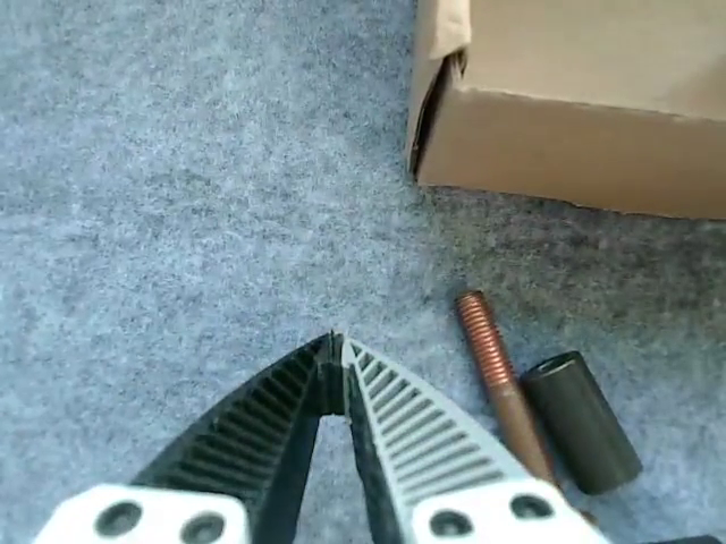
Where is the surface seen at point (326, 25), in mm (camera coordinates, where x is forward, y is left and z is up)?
(155, 8, 72)

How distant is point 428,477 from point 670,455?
0.094m

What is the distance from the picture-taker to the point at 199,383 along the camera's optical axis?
0.138 m

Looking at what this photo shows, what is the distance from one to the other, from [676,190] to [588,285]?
3.3 cm

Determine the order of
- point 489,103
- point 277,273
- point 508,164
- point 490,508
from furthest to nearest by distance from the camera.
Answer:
1. point 277,273
2. point 508,164
3. point 489,103
4. point 490,508

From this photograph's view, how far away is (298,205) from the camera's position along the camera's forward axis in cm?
14.6

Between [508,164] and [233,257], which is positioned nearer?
[508,164]

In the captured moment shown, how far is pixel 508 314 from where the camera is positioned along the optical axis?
143 millimetres

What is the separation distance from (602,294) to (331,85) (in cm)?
9.8

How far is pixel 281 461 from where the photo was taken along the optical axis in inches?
3.50

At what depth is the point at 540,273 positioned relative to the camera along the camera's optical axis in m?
0.145

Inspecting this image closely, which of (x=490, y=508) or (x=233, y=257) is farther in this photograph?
(x=233, y=257)

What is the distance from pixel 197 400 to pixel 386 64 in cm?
11.0

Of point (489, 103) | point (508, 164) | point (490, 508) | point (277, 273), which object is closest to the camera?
point (490, 508)

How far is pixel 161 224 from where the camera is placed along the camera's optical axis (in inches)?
5.71

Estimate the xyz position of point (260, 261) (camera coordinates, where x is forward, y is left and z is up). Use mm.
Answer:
(143, 26, 1)

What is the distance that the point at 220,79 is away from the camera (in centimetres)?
15.2

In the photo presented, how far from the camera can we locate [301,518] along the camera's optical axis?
0.134 m

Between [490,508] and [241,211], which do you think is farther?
[241,211]

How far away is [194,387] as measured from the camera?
0.138 metres

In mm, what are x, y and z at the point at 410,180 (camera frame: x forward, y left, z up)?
(148, -16, 25)

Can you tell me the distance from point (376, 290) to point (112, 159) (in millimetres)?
84

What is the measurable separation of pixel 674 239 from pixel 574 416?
60 mm
